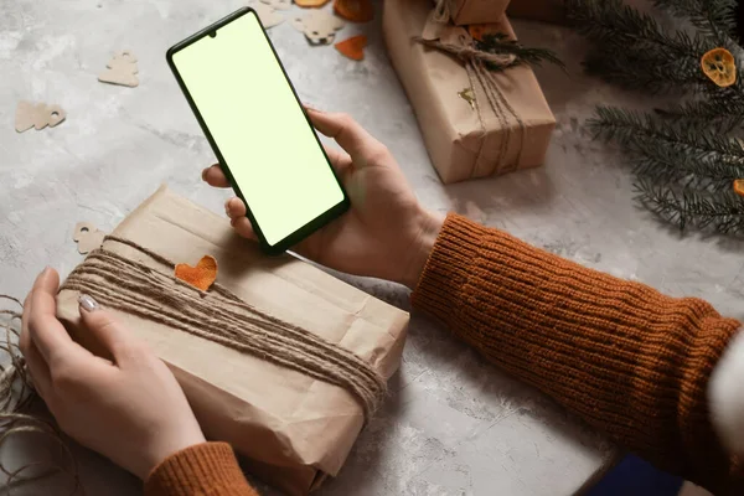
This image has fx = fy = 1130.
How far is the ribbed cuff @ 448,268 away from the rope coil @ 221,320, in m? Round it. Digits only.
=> 0.16
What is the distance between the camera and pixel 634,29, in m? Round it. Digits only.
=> 0.88
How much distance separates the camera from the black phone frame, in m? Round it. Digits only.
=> 0.73
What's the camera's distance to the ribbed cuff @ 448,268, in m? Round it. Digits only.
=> 0.76
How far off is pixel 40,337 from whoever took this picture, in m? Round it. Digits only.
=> 0.68
